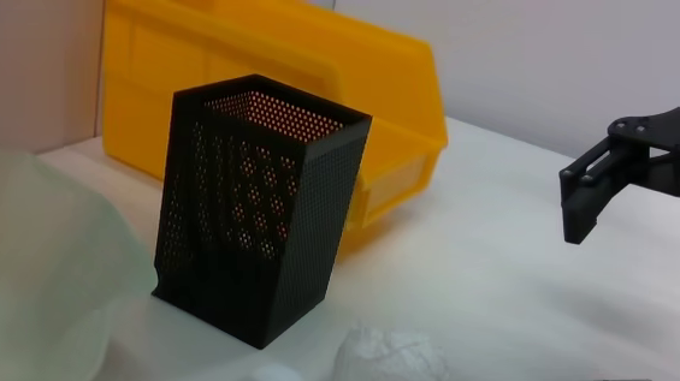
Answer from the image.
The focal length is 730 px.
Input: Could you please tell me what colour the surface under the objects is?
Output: White
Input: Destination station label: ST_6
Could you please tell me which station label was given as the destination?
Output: The destination station label is ST_6.
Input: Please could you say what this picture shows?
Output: The picture shows a black mesh container in front of a yellow-orange plastic bin on a white surface, with a black mechanical part at the right.
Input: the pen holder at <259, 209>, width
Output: 0.098 m
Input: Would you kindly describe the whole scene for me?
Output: A black, perforated container with an open top stands on a white surface, with a yellow-orange plastic bin behind it. A pale, blurry object is at the left edge, and a whitish, crumpled-looking item is at the bottom. A black, jointed mechanical part reaches in from the right.
